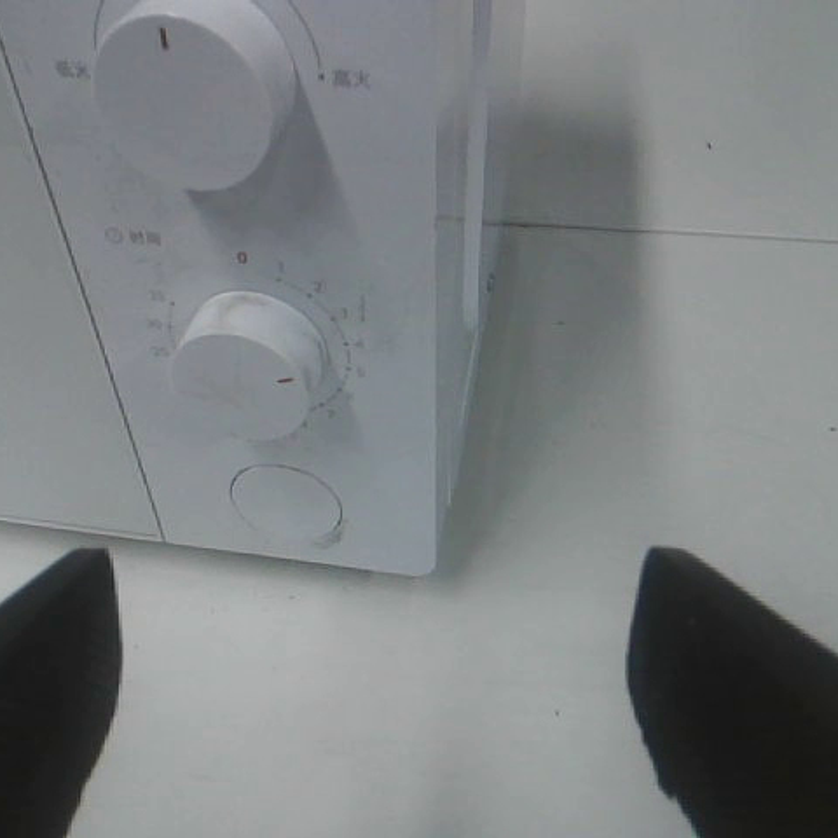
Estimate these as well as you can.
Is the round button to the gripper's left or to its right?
Left

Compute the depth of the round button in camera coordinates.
Roughly 0.273 metres

